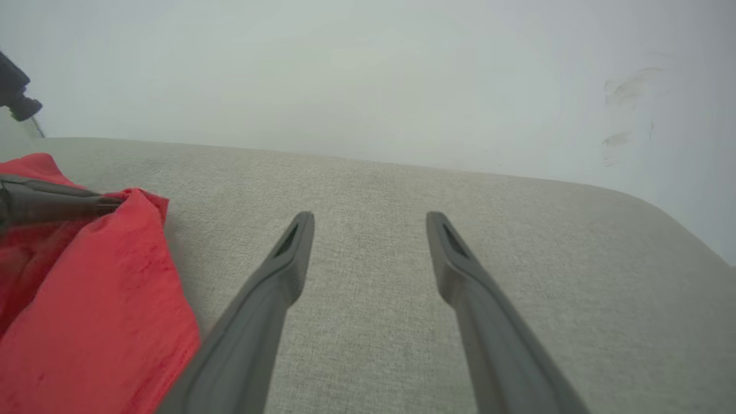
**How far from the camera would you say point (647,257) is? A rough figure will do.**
The depth is 25 centimetres.

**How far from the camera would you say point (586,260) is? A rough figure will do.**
I'd say 24 centimetres.

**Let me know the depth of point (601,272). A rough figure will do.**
The depth is 23 centimetres.

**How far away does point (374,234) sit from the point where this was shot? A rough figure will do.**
Around 25 centimetres.

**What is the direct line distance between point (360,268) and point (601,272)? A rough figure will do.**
About 21 centimetres.

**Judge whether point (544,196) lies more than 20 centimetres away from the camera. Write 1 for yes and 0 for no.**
1

